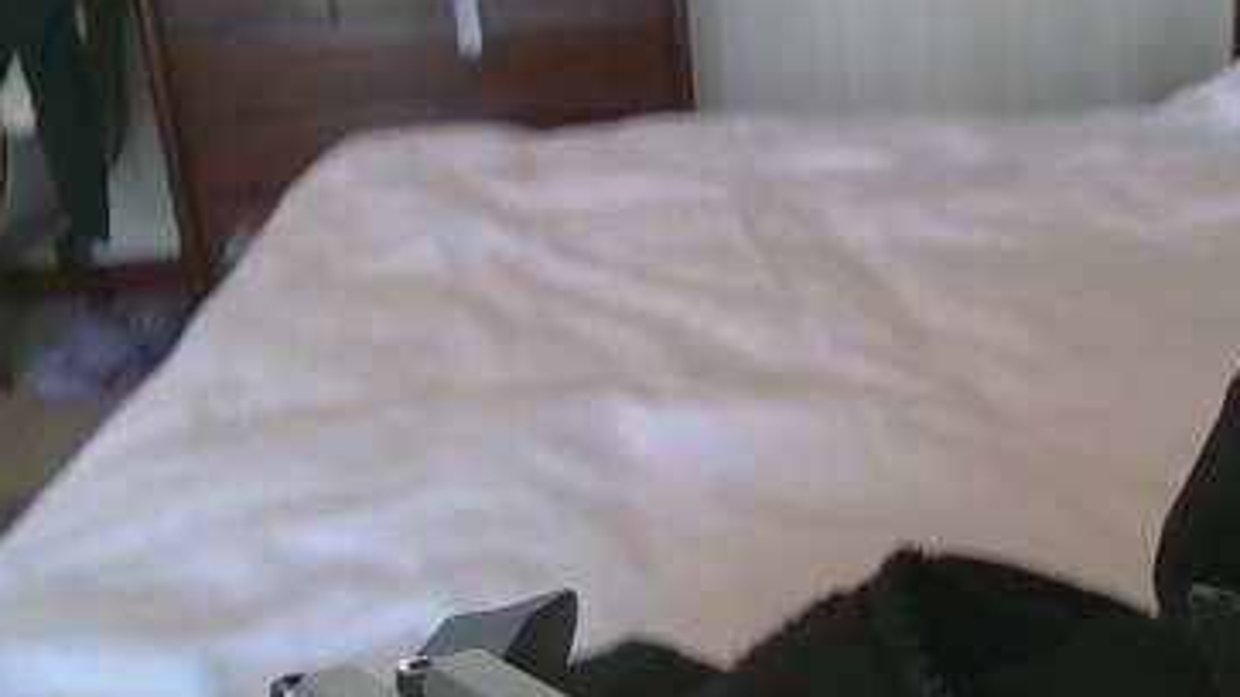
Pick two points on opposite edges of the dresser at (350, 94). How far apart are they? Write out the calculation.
Physical size ≈ 114.0 cm
Edge pixels: (163, 109), (691, 67)
Apparent size = sqrt((691 - 163)^2 + (109 - 67)^2) = 530 px
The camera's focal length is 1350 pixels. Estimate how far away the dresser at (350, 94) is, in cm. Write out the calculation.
Distance = focal length * physical size / apparent size = 1350 * 114.0 / 530 = 290.4 cm
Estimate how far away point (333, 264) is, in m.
1.09
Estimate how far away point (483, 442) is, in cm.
67.8
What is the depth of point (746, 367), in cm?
78.4
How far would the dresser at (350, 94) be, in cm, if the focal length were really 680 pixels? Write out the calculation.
Distance = focal length * physical size / apparent size = 680 * 114.0 / 530 = 146.3 cm
